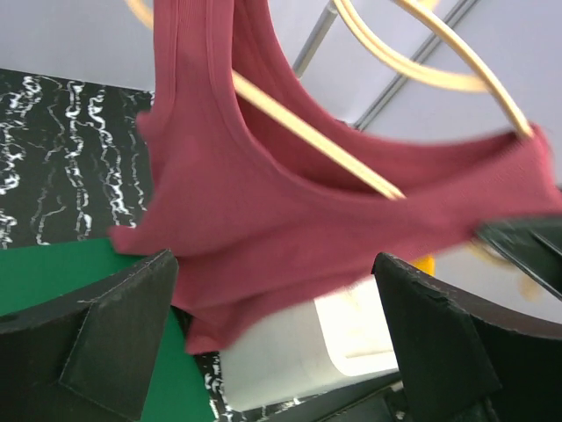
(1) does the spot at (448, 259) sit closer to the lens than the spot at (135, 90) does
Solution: no
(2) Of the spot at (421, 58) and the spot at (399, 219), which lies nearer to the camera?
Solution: the spot at (399, 219)
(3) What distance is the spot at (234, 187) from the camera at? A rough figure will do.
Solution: roughly 12 inches
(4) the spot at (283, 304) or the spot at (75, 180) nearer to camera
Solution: the spot at (283, 304)
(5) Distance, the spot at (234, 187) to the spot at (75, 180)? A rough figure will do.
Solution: roughly 16 inches
